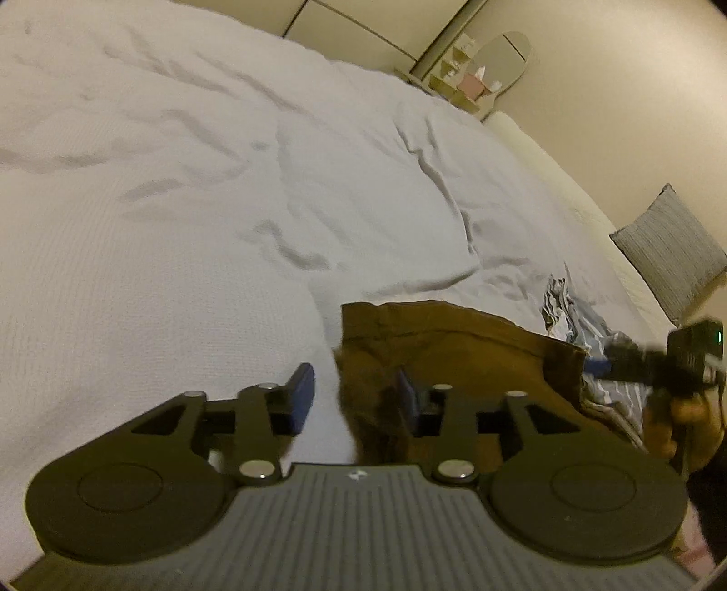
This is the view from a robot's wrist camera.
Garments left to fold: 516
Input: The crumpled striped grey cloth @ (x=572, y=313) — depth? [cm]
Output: approx. 48.1 cm
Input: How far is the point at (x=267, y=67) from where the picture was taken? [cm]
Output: approx. 47.9 cm
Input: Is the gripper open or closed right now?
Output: The gripper is open.
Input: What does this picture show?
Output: A black gripper is held over a bed with a wrinkled white cover and a brown piece of cloth or clothing lying on it.
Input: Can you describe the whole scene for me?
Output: A black gripper reaches over a bed with a rumpled white cover, where a brown fabric item is spread out. A crumpled grey cloth and a grey cushion are off to the right, along with a blurry dark shape with what look like fingers. In the background there is a pale wall with a rounded mirror and some small items near it.
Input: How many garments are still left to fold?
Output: 516 garments
